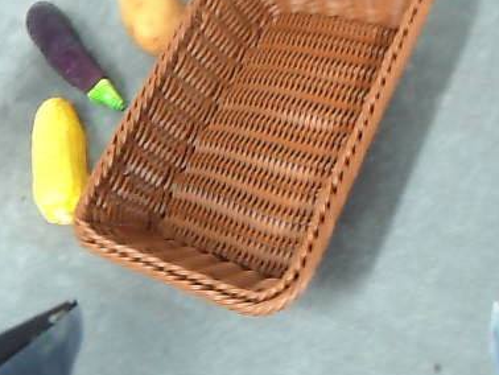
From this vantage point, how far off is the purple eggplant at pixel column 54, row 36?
Around 0.565 metres.

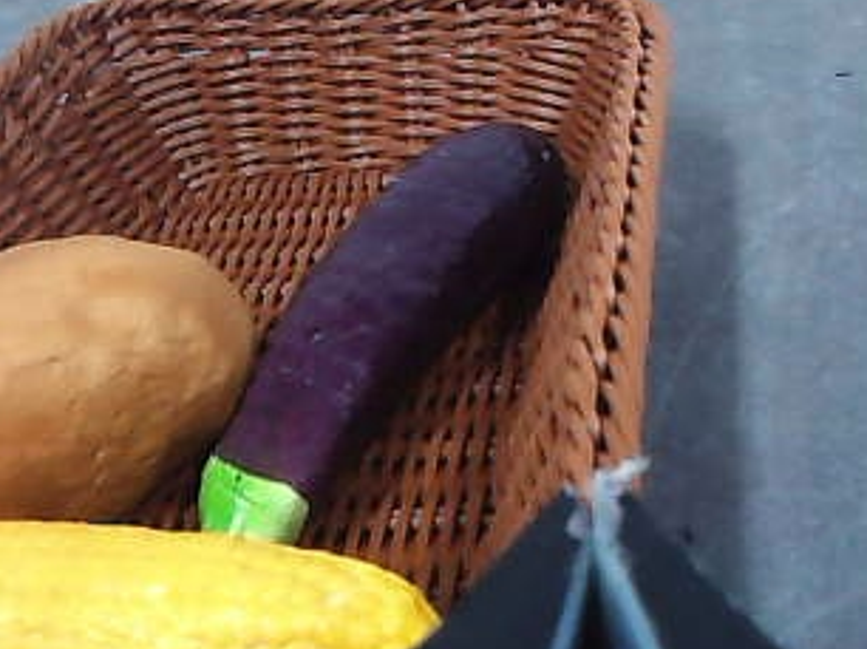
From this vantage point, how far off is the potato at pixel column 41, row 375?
Around 0.251 metres.

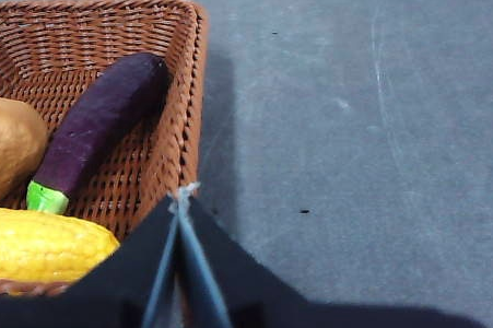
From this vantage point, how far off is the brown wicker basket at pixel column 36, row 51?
Around 0.414 metres.

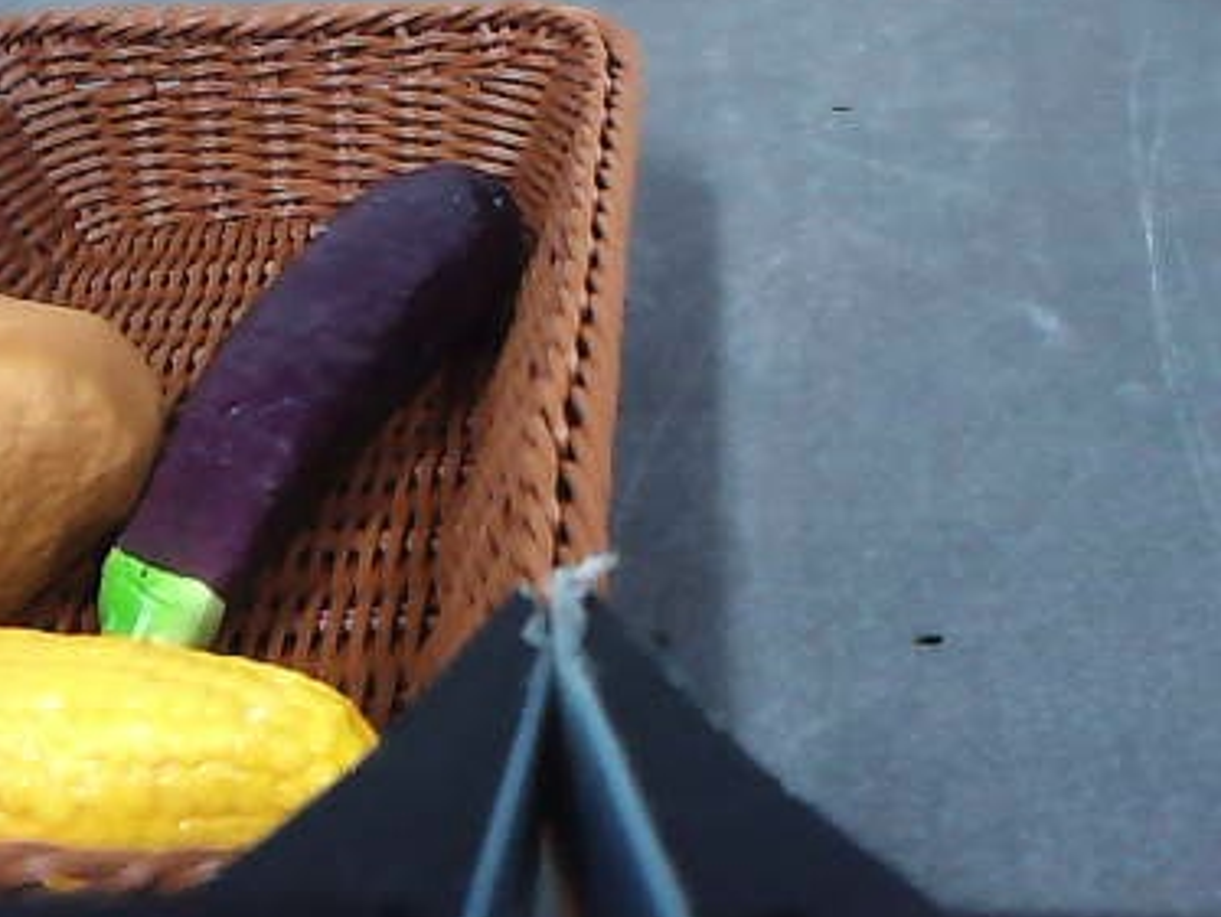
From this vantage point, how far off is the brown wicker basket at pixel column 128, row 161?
Around 0.414 metres.

